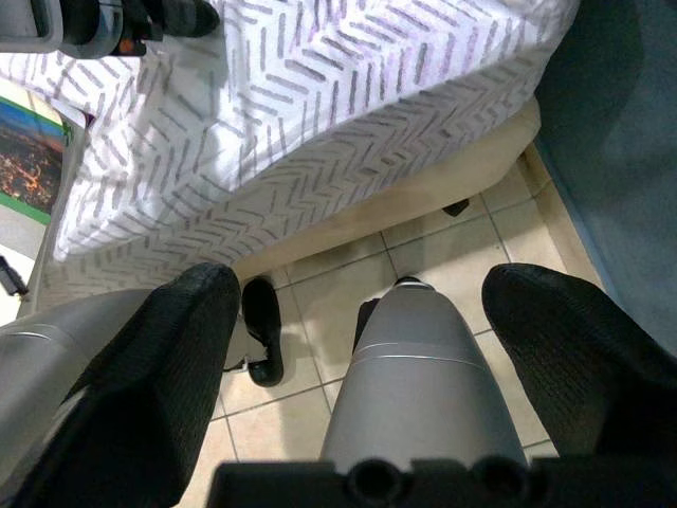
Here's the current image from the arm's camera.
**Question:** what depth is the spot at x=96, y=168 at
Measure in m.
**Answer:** 0.379 m

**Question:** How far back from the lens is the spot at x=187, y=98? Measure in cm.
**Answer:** 36.9 cm

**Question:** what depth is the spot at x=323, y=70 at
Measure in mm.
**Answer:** 352 mm

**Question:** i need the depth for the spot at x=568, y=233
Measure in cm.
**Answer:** 68.0 cm

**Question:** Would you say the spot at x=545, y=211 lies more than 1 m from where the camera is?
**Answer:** No

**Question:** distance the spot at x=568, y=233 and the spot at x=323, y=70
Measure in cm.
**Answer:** 51.5 cm

